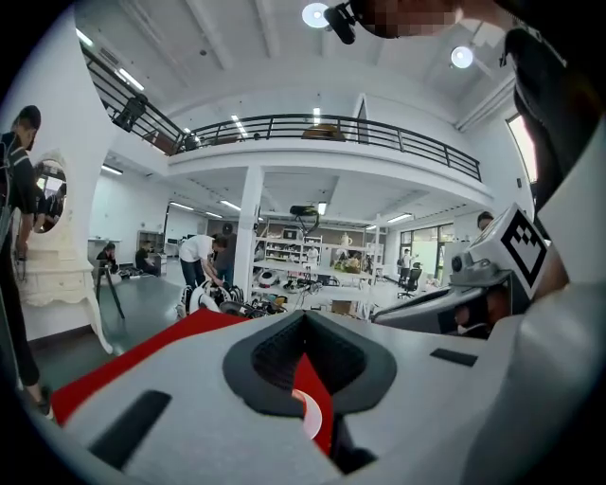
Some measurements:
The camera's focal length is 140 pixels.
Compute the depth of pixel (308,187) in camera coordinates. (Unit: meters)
3.544
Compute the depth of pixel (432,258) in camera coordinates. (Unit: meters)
4.210
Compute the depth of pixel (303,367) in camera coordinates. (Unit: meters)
0.354
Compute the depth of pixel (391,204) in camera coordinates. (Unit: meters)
3.865
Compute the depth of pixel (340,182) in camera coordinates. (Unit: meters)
2.914
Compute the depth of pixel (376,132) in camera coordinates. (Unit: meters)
2.306
